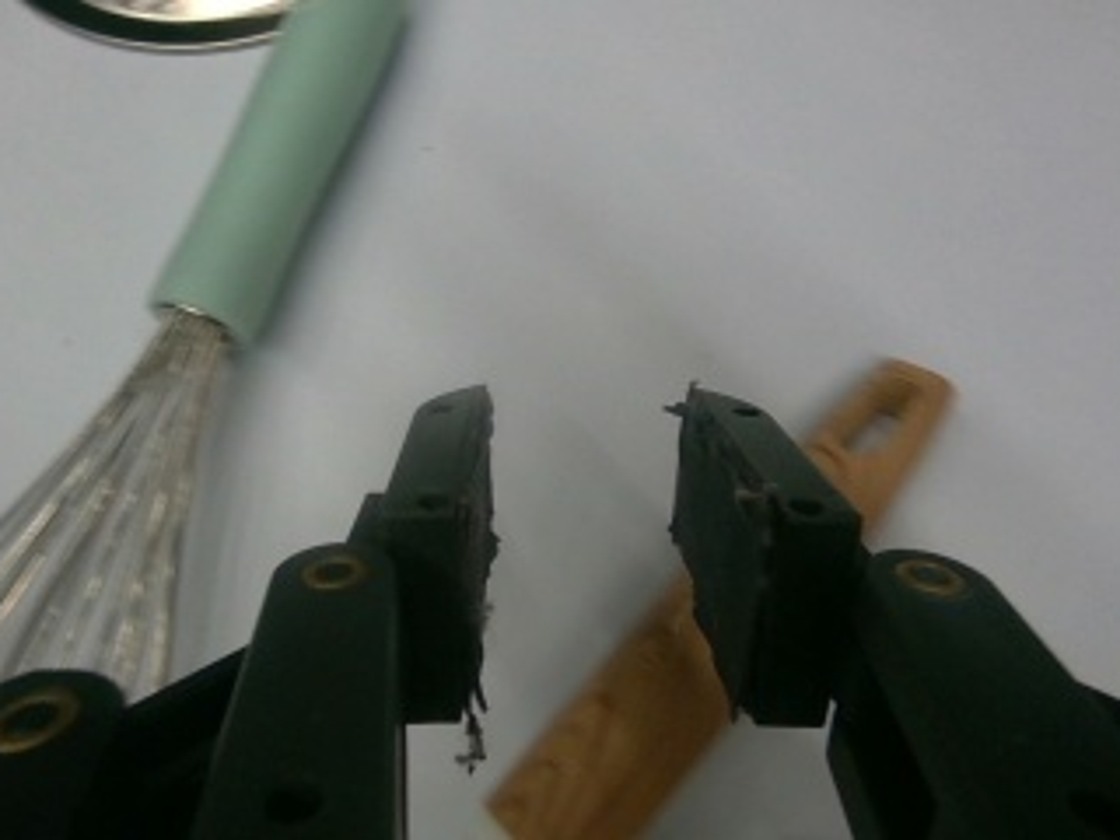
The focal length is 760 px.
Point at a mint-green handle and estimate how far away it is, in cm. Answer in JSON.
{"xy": [337, 36], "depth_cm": 17.8}
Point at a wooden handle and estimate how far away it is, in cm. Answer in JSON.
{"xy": [600, 771], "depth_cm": 11.7}
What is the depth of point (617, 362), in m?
0.17
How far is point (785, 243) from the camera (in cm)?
17.6
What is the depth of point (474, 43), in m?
0.20
